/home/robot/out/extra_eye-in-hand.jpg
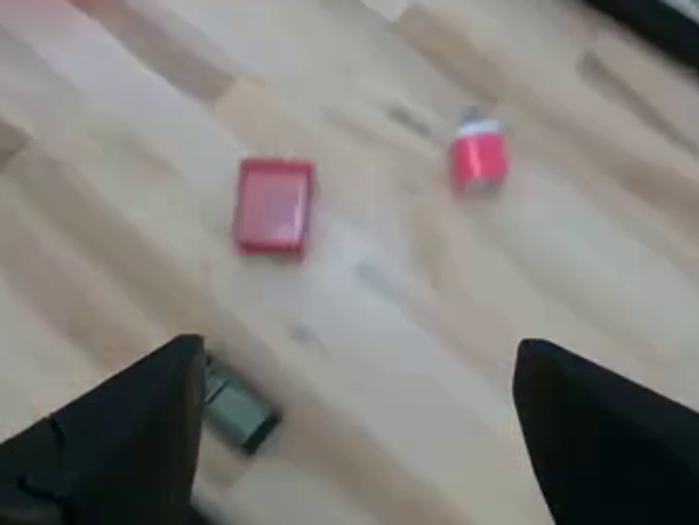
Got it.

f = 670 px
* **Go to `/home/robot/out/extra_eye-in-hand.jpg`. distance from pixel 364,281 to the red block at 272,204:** 3.0 in
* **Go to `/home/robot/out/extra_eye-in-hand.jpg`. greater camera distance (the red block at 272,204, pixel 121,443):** the red block at 272,204
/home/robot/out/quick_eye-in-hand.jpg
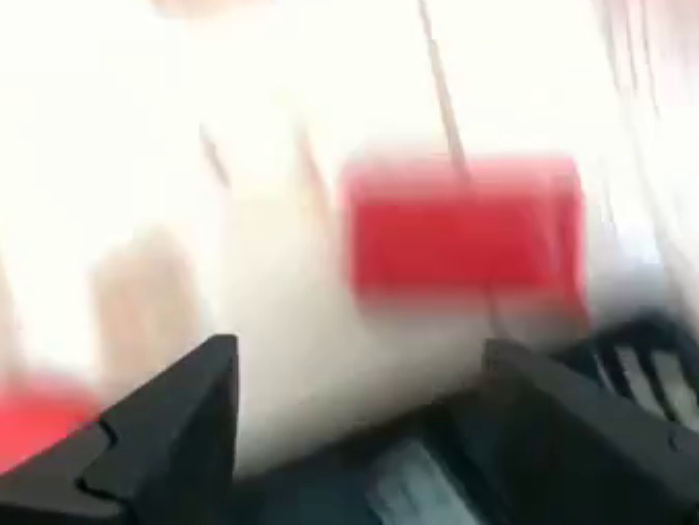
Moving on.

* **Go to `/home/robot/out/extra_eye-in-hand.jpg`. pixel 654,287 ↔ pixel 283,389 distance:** 9.4 in
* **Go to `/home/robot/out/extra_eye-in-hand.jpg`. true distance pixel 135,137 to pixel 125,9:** 4.0 in
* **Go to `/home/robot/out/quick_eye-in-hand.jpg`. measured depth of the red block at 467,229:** 7.4 in
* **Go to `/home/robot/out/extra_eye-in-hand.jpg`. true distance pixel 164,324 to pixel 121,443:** 14.5 in
